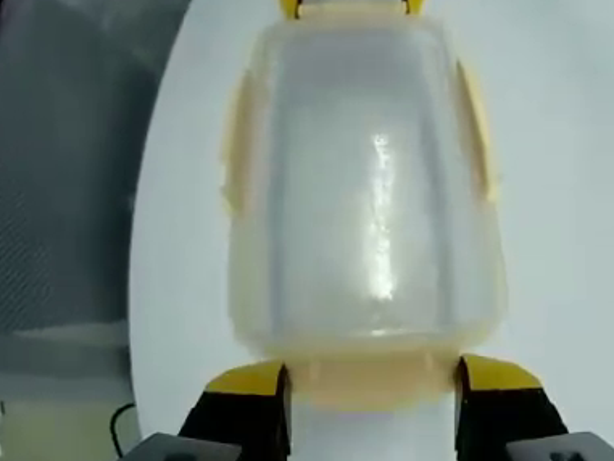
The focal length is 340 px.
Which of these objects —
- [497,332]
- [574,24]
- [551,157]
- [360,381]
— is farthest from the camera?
[574,24]

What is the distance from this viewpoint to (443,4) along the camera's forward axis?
0.820 feet

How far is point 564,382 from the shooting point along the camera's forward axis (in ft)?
0.537

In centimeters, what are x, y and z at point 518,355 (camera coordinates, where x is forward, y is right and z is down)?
(17.6, 12.9, 8.4)

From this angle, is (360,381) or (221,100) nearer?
(360,381)

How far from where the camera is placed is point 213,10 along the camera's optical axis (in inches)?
11.43

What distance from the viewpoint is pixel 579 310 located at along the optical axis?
173 millimetres

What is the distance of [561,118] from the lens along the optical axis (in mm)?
206

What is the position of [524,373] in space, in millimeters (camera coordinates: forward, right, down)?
(83, 64, 46)

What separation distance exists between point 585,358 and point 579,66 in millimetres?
258

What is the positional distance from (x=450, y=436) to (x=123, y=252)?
0.280m

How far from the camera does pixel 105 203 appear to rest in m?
0.254

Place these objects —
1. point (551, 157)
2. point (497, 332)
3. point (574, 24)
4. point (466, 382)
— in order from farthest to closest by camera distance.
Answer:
point (574, 24), point (551, 157), point (497, 332), point (466, 382)

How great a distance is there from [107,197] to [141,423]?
0.180m

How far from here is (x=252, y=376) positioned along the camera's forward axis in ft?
0.327

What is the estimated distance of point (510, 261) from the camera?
191 millimetres

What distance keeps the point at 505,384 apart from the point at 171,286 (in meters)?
0.212

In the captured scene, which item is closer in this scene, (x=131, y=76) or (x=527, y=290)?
(x=527, y=290)

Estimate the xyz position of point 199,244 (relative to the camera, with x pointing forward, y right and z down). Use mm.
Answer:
(230, -76, 10)

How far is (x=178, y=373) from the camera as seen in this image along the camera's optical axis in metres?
0.212

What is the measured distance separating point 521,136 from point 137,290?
30.8 centimetres

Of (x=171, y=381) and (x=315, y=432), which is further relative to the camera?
(x=171, y=381)

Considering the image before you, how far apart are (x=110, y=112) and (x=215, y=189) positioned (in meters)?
0.135
